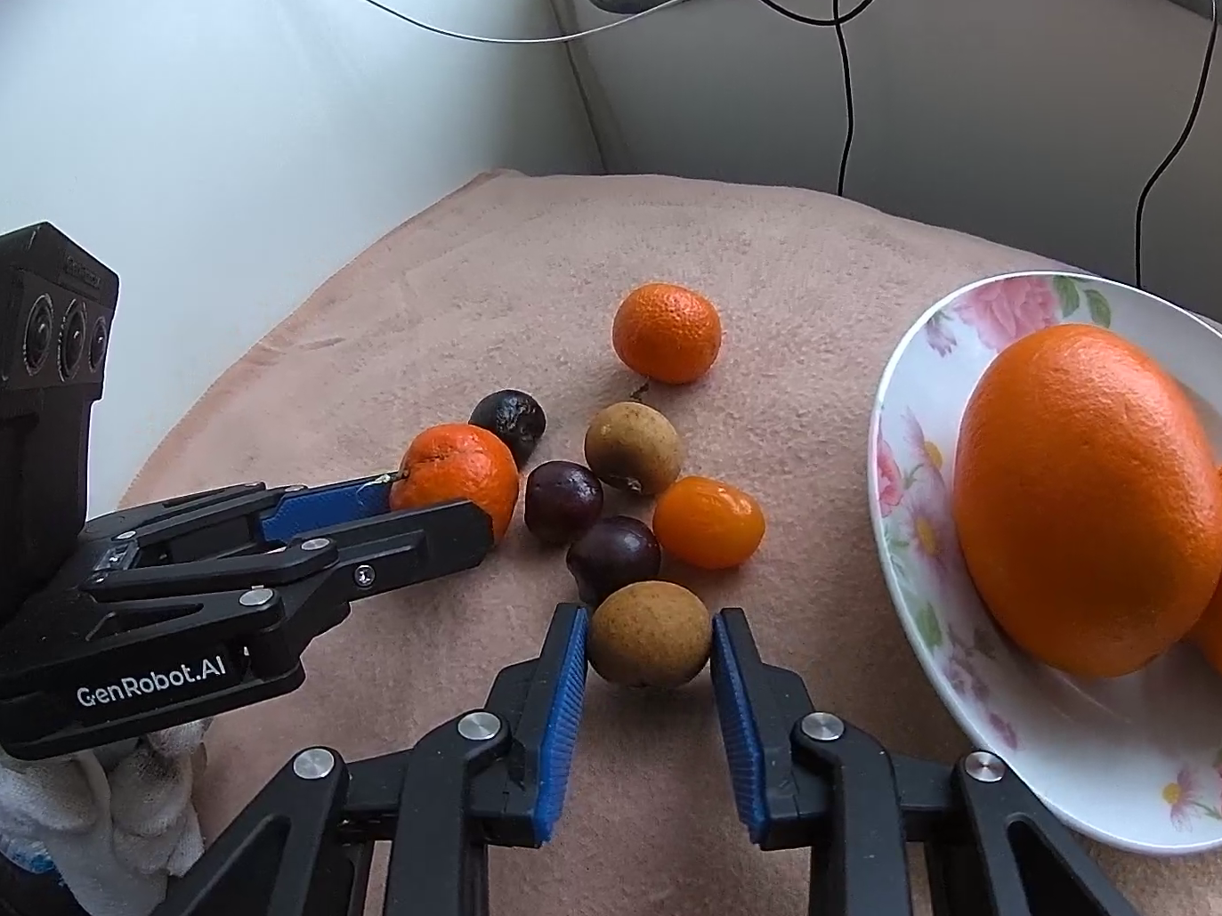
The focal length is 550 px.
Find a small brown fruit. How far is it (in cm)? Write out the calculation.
Position in the image: (631, 441)
Opposite edges: (586, 431), (681, 462)
Size in pixels = sqrt((681 - 586)^2 + (462 - 431)^2) = 100 px
Real size: about 2.9 cm
Depth = focal length * real size / size in pixels = 550 * 2.9 / 100 = 15.9 cm
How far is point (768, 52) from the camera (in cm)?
31.0
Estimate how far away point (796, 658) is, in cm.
12.6
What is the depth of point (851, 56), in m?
0.276
